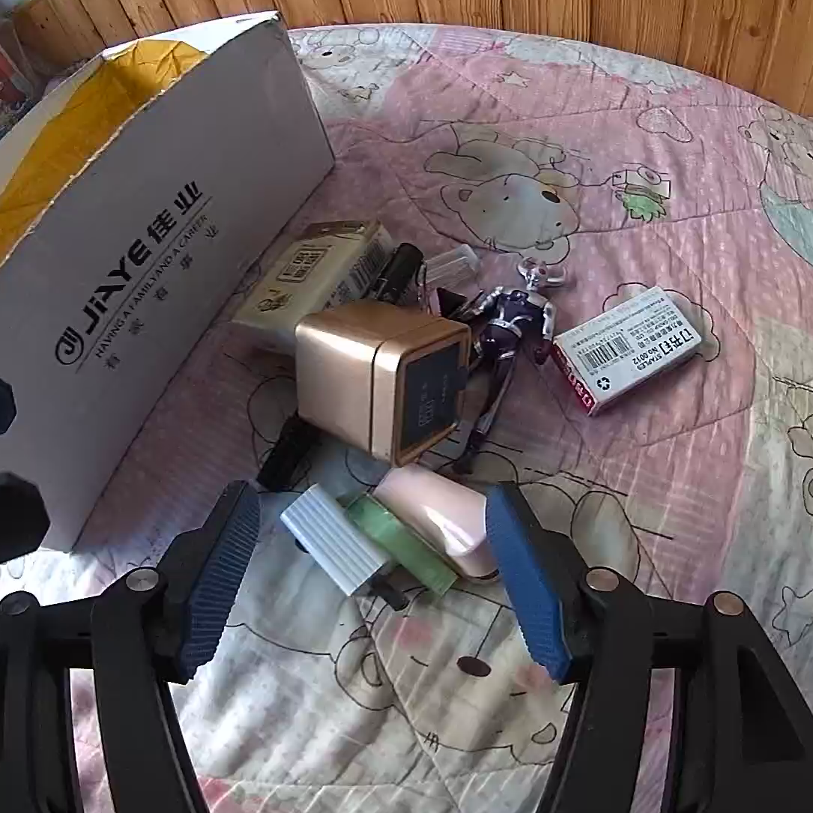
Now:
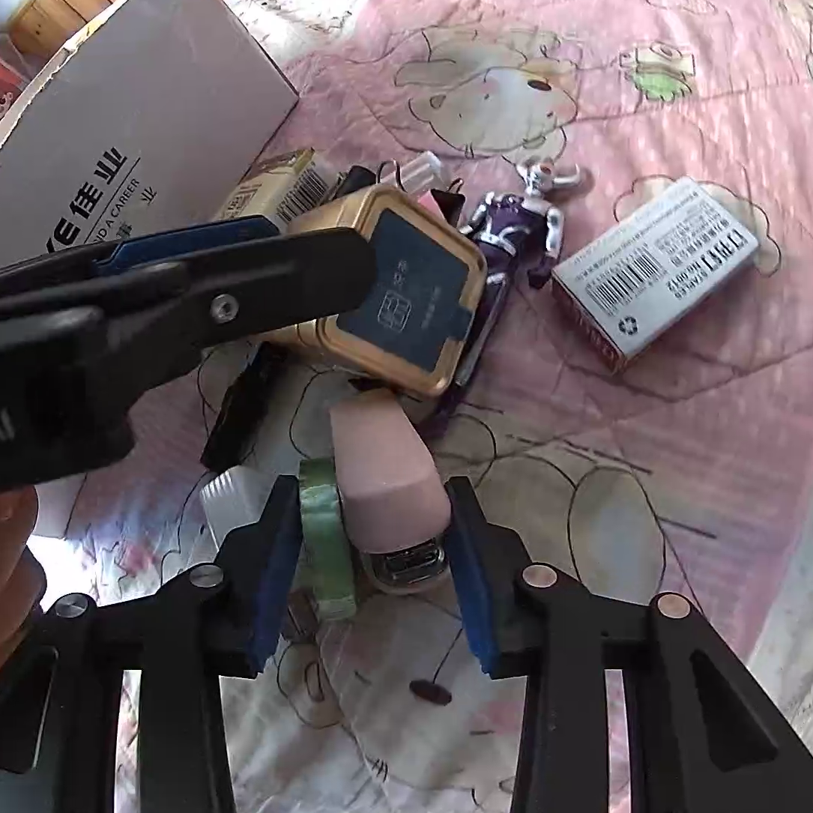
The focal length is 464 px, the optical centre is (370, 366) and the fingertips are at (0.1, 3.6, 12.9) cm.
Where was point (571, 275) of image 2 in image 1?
[568, 343]
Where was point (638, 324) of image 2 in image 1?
[610, 383]
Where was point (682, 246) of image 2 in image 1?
[647, 334]
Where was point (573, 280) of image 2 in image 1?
[569, 347]
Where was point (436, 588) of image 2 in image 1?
[484, 586]
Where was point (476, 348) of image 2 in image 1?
[495, 404]
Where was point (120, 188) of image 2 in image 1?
[191, 221]
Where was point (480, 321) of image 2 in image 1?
[498, 386]
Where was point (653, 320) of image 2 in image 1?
[621, 382]
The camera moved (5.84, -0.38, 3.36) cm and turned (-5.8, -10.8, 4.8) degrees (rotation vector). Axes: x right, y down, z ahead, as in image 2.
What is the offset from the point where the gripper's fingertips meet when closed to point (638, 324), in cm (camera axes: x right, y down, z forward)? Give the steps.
In image 1: (610, 383)
Lens distortion: too large to triangulate
Depth by eye ≈ 11.7 cm
Right of the camera ≈ 7.7 cm
Down from the camera ≈ -1.2 cm
From the fingertips = (right, down, depth) − fingertips = (7.7, -1.2, 11.7) − (0.1, 3.6, 12.9) = (7.6, -4.8, -1.2) cm
Between the fingers? no
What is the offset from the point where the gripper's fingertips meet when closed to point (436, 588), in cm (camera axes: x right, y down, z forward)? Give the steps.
In image 1: (484, 586)
Lens distortion: significant, but it mostly cancels in the depth
Corrected for the turn = (484, 586) rotated by (5.8, 10.8, -4.8) degrees = (592, 530)
Parallax in x = 592 − 436 = 156 px
Pixels from centre = 592 − 370 = 222 px
Depth = (focal length × move right − pixels from centre × move ahead) ÷ parallax = (464 × 5.84 − 222 × 3.36) ÷ 156 = (2709.76 − 745.92) ÷ 156 = 1963.84 ÷ 156 = 12.6 cm
Right of the camera ≈ 2.0 cm
Down from the camera ≈ 6.6 cm
From the fingertips = (right, down, depth) − fingertips = (2.0, 6.6, 12.6) − (0.1, 3.6, 12.9) = (1.9, 3.0, -0.3) cm
Between the fingers? no
